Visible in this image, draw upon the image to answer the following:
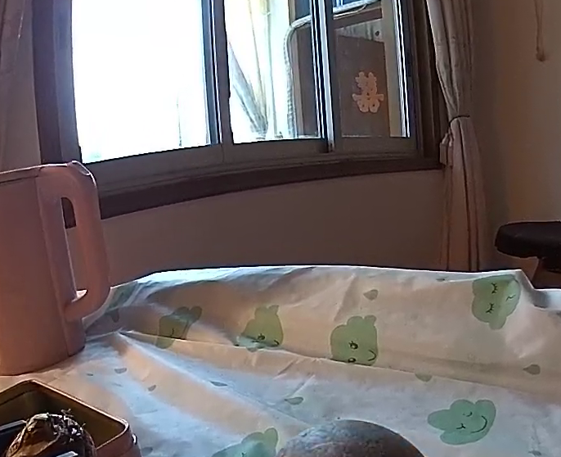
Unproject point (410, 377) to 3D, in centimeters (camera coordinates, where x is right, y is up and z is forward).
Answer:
(9.9, -11.2, 36.1)

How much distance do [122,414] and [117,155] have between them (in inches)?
47.13

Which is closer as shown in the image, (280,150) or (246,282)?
(246,282)

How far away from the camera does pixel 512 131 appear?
2.40 m

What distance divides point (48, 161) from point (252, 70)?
2.791 ft

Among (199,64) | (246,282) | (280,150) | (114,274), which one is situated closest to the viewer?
(246,282)

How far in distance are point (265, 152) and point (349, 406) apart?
4.869 feet

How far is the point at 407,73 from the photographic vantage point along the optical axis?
7.550 feet

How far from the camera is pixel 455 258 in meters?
2.35

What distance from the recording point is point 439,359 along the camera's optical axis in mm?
371

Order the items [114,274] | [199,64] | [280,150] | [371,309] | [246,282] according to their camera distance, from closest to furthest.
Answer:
[371,309]
[246,282]
[114,274]
[199,64]
[280,150]

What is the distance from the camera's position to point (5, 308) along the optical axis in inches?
18.86

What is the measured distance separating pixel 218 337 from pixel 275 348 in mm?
60

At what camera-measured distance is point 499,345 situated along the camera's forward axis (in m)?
0.36

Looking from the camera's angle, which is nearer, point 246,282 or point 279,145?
point 246,282

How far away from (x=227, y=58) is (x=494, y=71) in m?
1.52

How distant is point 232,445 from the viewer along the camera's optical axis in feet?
0.98

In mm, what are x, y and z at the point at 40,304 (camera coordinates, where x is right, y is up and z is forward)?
(-259, -66, 495)

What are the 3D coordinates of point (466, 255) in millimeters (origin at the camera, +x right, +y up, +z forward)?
(888, -103, 2308)

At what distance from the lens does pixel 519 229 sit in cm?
201.9

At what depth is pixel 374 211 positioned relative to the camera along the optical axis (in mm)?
2063

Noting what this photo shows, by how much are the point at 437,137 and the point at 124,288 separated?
207.6cm

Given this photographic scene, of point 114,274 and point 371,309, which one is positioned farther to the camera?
point 114,274
